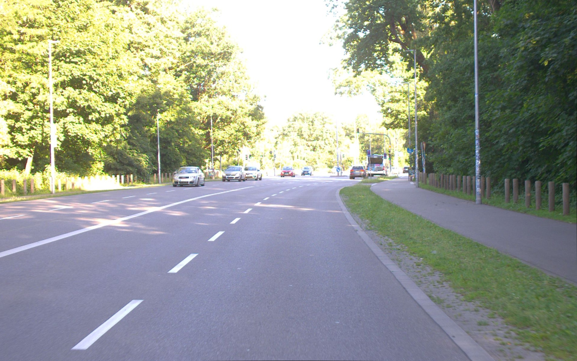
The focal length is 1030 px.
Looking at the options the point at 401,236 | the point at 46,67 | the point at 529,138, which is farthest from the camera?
the point at 46,67

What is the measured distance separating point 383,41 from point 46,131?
2213cm

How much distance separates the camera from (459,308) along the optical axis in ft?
37.3

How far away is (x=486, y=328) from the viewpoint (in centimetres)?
980

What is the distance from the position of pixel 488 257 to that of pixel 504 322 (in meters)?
6.71

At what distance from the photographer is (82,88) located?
65.4 m

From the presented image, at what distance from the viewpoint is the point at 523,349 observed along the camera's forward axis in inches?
344

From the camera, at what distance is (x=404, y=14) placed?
6718 centimetres

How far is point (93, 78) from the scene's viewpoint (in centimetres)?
6020

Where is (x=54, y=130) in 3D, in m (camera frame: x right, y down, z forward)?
(-13.91, -2.74, 61.71)

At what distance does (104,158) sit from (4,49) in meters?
18.4

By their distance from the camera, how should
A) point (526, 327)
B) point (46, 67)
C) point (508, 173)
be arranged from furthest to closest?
point (46, 67), point (508, 173), point (526, 327)

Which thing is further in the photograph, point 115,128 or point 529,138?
point 115,128

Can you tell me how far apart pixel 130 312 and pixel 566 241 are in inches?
463

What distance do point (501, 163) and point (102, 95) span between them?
28.6 meters

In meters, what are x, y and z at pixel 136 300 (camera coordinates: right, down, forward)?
(-1.71, 1.40, 11.76)

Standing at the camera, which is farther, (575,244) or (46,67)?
(46,67)

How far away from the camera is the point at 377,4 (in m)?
63.8

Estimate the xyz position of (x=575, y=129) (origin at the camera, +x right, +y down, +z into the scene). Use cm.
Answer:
(691, -112, 2463)

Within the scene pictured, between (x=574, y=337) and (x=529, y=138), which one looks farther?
(x=529, y=138)

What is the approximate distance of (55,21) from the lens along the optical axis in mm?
63785

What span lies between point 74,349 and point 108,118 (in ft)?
177

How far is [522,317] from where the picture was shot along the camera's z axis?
10.1 meters
